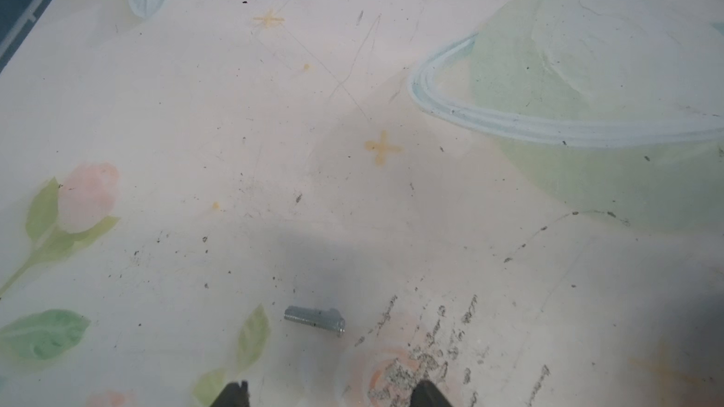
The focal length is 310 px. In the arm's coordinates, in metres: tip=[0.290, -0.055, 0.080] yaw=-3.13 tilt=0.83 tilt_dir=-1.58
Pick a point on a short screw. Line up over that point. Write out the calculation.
Short screw: pixel (314, 320)
Going straight down, the gripper lands at: (326, 364)
Gap right in the picture ≈ -0.006 m
Gap up in the picture ≈ 0.020 m
Picture right, in the arm's axes = (cos(yaw), sin(yaw)) = (cos(-3.13), sin(-3.13)) = (-1.000, -0.012)
Picture up, in the arm's axes = (-sin(yaw), cos(yaw)) = (0.012, -1.000)
Move = gap right * picture right + gap up * picture up = -0.006 * (-1.000, -0.012) + 0.020 * (0.012, -1.000) = (0.006, -0.020) m
New position = tip + move = (0.290, -0.055) + (0.006, -0.020) = (0.296, -0.075) m
Distance to move = sqrt(0.006^2 + (-0.020)^2) = 0.021 m
Already lined up (within 0.02 m)? 0.021 >= 0.02, so no
